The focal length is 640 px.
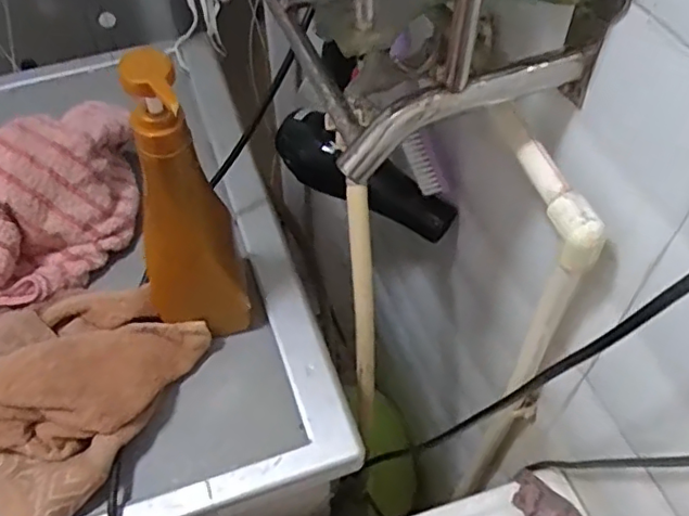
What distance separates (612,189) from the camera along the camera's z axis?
45.4 cm

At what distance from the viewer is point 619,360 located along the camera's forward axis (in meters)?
0.502

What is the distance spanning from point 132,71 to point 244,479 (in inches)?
13.09

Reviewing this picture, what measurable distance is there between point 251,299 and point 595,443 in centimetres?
33.6

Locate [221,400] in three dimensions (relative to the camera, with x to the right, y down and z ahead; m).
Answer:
(-0.112, 0.130, 0.576)

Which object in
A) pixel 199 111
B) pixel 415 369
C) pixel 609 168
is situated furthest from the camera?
pixel 415 369

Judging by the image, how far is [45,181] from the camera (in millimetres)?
580

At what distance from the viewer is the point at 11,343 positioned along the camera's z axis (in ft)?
1.745

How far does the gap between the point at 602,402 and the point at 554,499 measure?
0.139 m

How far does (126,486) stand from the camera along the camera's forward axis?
518mm

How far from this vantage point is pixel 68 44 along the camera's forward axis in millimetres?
1051

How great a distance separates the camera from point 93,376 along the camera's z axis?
1.698 feet

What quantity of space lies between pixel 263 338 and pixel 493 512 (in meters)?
0.286

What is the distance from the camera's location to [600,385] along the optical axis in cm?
54.6

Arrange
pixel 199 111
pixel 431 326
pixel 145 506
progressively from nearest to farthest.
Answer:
pixel 145 506, pixel 199 111, pixel 431 326

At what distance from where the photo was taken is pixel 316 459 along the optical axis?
1.735 ft

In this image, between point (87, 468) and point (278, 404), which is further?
point (278, 404)

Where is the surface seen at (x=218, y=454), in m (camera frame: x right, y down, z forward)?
(-0.110, 0.171, 0.553)

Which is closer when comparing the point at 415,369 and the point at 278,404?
the point at 278,404

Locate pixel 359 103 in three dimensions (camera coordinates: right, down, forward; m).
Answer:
(0.012, -0.128, 0.523)

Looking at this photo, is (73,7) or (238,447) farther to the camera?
(73,7)

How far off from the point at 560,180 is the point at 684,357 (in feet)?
0.461

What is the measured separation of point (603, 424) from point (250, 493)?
303 mm
